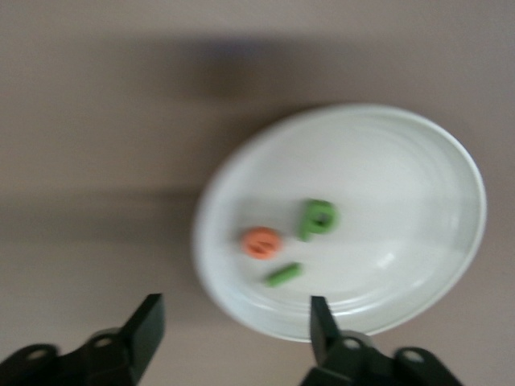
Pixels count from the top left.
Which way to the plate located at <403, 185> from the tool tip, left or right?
Confirmed: right.
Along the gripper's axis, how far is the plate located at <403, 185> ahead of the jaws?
Roughly 6.1 cm ahead of the tips.
